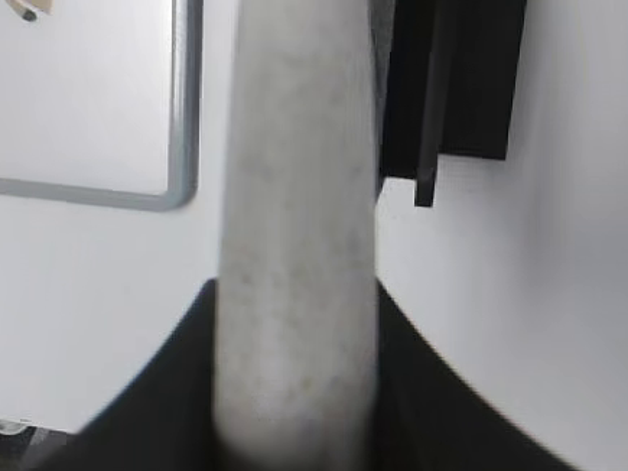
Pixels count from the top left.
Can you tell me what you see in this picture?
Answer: A blurry, pale grey object runs down the middle of the view close to your camera, above a white surface with a grey-edged panel on the left and a black object at the upper right.
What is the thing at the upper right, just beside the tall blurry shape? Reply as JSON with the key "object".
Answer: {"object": "black object with straight edges"}
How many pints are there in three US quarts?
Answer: There are six pints in three US quarts.
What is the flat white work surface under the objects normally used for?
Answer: Placing and working on things
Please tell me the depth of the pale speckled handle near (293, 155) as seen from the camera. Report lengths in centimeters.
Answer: 8.3 cm.
